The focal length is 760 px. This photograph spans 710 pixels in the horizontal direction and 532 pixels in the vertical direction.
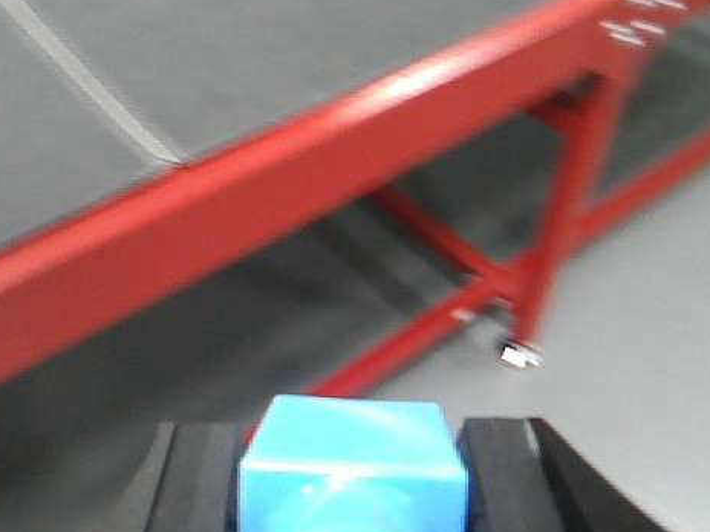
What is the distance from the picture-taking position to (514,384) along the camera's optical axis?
4.757 feet

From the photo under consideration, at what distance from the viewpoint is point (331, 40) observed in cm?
81.9

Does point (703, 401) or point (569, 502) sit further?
point (703, 401)

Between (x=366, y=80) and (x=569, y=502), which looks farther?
(x=366, y=80)

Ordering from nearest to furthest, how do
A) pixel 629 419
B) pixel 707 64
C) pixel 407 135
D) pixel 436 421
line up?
pixel 436 421
pixel 407 135
pixel 629 419
pixel 707 64

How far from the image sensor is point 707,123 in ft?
6.723

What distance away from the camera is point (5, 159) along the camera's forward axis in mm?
679

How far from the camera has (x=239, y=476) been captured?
0.105m

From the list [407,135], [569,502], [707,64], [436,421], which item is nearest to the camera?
[569,502]

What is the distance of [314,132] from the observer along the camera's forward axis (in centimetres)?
70.6

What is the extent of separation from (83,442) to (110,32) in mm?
807

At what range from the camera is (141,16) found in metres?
0.858

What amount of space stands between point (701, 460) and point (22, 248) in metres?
1.183

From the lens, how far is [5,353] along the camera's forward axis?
0.552 metres

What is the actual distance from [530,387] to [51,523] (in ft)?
2.873

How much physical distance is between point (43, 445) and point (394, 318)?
69.9 centimetres

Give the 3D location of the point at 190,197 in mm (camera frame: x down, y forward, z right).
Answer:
(-56, 627, -136)

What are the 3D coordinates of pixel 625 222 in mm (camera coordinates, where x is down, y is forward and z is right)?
(-101, 1775, 623)

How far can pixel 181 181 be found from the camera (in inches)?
25.66

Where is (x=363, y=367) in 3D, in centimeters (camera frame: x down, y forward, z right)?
(18.5, 137.7, 1.5)

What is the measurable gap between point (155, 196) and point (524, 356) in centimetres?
101.3

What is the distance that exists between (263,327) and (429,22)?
2.772ft

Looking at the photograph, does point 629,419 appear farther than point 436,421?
Yes
